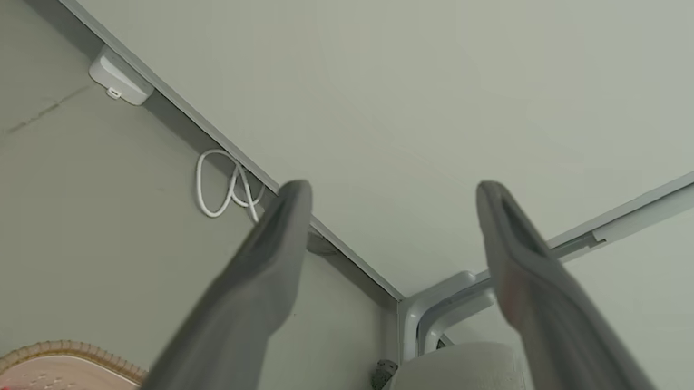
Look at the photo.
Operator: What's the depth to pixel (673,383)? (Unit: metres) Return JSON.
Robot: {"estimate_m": 1.045}
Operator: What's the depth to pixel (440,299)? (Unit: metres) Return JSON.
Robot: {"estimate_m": 0.979}
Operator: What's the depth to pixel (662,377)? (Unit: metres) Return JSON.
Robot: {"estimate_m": 1.038}
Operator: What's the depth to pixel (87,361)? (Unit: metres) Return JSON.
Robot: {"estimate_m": 0.420}
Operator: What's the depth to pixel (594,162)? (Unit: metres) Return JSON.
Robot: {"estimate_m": 0.728}
